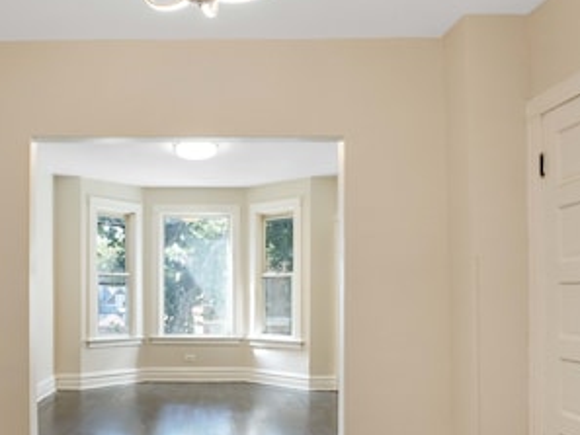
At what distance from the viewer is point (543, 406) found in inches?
118

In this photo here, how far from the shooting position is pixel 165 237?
7.29 meters

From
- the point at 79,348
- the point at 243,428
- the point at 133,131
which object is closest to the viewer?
the point at 133,131

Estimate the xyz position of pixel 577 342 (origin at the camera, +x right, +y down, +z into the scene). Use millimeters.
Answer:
(1281, 595, 2827)

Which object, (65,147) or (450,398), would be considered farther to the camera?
(65,147)

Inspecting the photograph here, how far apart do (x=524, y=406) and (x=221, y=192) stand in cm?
499

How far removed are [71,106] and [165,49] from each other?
615 millimetres

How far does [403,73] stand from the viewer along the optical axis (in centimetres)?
348

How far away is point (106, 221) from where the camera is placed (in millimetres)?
6912

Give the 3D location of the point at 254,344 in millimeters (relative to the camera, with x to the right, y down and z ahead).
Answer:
(-472, 1630, 7128)

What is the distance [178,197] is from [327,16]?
4494mm

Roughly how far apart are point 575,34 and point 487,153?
0.61 metres

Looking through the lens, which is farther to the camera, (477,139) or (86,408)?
(86,408)

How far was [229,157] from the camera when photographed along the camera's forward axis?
19.2ft

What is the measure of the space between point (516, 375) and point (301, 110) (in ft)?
5.94

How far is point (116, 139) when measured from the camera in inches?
126

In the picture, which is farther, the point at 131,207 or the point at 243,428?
the point at 131,207

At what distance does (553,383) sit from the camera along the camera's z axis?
9.70 feet

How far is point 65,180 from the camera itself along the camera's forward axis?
21.5ft

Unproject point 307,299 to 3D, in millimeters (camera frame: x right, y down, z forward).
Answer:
(171, 1003, 6868)

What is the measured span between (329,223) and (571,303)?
164 inches

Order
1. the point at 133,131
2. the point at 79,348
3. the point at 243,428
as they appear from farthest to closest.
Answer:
the point at 79,348 → the point at 243,428 → the point at 133,131

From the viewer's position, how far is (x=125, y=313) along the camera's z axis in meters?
6.93
